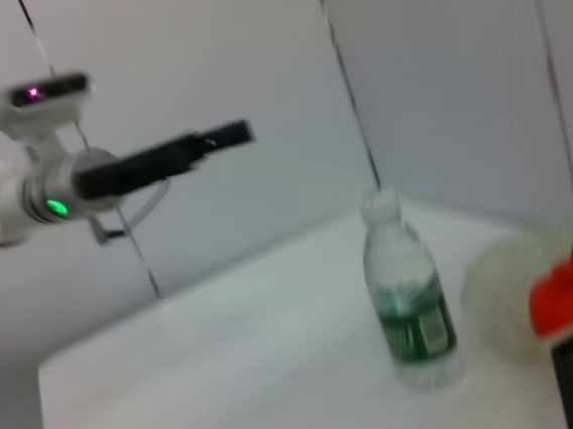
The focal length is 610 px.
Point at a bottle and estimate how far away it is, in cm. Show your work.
Position in the image: (402, 277)
Endpoints: (372, 191), (438, 388)
Size in the image = sqrt((438 - 372)^2 + (388 - 191)^2) = 208 px
True size: about 17.7 cm
Depth = focal length * true size / size in the image = 610 * 17.7 / 208 = 51.9 cm
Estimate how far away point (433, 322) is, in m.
0.497
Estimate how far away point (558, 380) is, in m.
0.353
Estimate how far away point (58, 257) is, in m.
0.867
